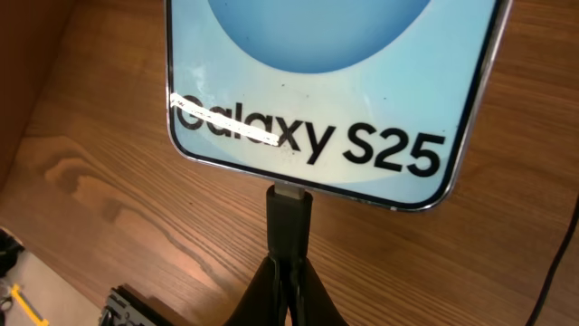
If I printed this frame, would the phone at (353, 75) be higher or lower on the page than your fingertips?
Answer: Higher.
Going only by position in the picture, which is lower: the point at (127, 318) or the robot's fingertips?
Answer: The point at (127, 318).
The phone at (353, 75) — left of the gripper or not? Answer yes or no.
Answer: No.
